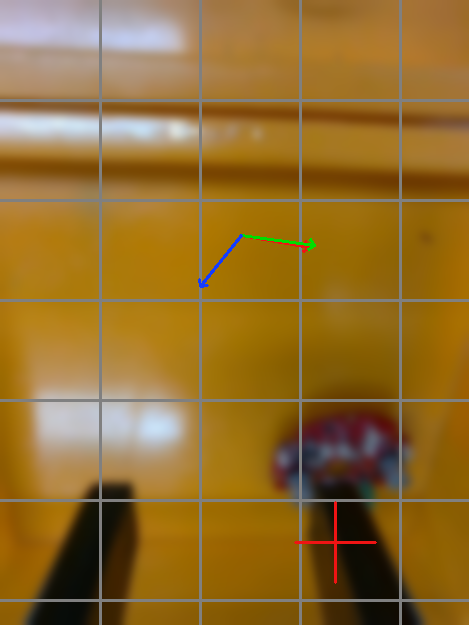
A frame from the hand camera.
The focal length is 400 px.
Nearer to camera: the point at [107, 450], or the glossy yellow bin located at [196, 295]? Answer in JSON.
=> {"value": "glossy yellow bin located at [196, 295]"}
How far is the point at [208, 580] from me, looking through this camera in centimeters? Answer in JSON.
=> {"value_cm": 28.6}
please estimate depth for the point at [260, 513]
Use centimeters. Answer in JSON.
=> {"value_cm": 29.4}
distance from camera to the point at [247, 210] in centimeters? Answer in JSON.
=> {"value_cm": 21.0}
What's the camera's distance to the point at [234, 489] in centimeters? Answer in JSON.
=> {"value_cm": 28.4}
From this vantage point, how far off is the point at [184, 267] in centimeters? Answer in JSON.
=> {"value_cm": 22.0}
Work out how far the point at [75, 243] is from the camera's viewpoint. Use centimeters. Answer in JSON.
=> {"value_cm": 21.1}
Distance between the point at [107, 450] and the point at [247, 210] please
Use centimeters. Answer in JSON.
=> {"value_cm": 18.1}
